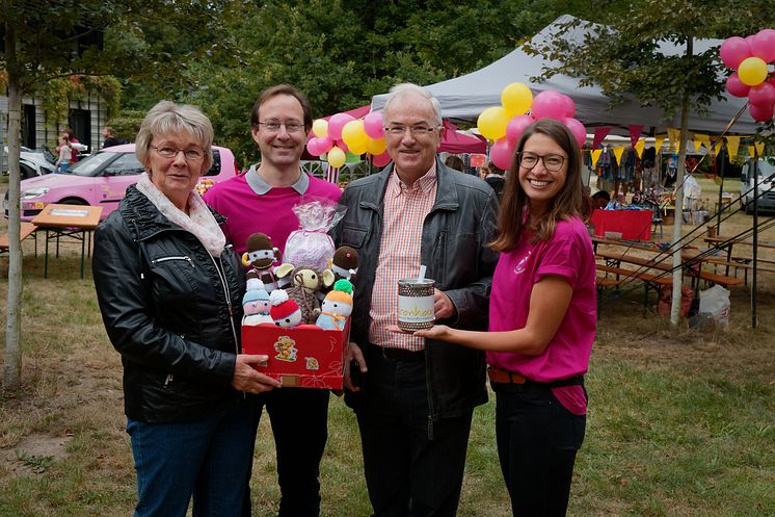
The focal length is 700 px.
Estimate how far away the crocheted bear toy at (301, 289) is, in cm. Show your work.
Edge pixels: (305, 267), (305, 323)
Actual size ≈ 19.7 cm
Size in pixels = 323 - 267 = 56 px
Depth = focal length * actual size / size in pixels = 700 * 19.7 / 56 = 246.2 cm
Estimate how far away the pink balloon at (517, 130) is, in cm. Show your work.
Edge pixels: (532, 117), (510, 144)
Actual size ≈ 33.1 cm
Size in pixels = sqrt((532 - 510)^2 + (144 - 117)^2) = 35 px
Depth = focal length * actual size / size in pixels = 700 * 33.1 / 35 = 662.0 cm
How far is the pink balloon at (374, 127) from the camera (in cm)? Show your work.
Edge pixels: (373, 111), (373, 139)
Actual size ≈ 33.3 cm
Size in pixels = 139 - 111 = 28 px
Depth = focal length * actual size / size in pixels = 700 * 33.3 / 28 = 832.5 cm
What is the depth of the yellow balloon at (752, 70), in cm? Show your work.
Edge pixels: (736, 71), (768, 71)
Actual size ≈ 27.2 cm
Size in pixels = 768 - 736 = 32 px
Depth = focal length * actual size / size in pixels = 700 * 27.2 / 32 = 595.0 cm
